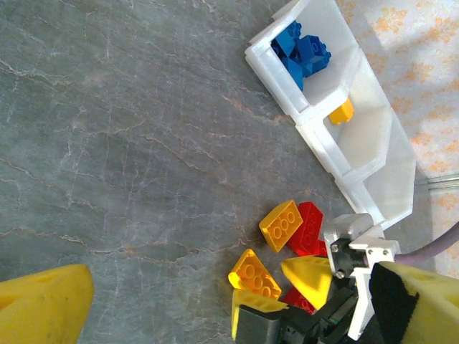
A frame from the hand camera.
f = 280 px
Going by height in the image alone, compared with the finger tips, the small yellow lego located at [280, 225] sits higher.
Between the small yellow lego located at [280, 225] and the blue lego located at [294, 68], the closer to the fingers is the small yellow lego.
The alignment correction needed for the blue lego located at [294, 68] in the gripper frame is 87 mm right and 33 mm up.
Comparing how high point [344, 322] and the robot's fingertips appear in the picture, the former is lower.
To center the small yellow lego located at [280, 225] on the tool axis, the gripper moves 57 mm right and 122 mm down.
